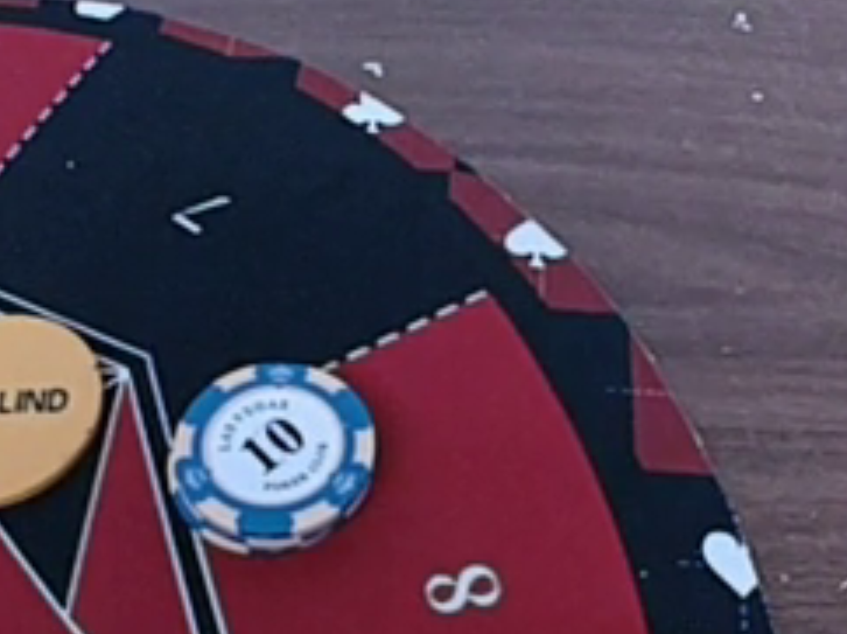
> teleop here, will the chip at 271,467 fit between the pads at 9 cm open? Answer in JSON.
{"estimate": true}
